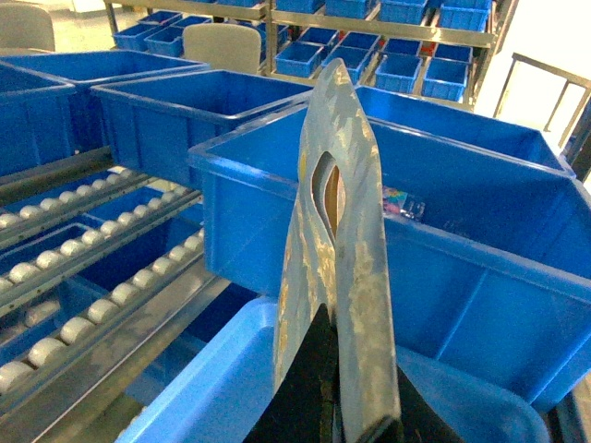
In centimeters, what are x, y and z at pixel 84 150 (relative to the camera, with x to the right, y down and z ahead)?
(-47.5, -17.5, 79.4)

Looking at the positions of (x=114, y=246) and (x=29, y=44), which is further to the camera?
(x=29, y=44)

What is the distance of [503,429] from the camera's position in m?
0.367

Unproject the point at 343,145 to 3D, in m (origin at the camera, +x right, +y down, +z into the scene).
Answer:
(0.011, -0.022, 0.095)

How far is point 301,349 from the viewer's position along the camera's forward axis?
0.075m

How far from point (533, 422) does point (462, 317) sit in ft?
0.379

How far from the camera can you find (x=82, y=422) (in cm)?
34.5

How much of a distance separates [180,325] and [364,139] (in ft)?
1.383

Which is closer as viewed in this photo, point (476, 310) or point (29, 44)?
point (476, 310)

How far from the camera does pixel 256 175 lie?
1.254ft

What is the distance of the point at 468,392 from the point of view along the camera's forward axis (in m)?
0.380

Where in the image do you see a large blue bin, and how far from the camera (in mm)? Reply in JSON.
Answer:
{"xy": [462, 240], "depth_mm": 338}

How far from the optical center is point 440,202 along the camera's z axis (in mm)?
669

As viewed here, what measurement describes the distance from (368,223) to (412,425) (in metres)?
0.037

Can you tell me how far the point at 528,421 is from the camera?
35.6cm

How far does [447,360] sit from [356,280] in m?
0.390

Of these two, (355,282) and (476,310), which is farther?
(476,310)

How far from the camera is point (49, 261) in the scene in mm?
513
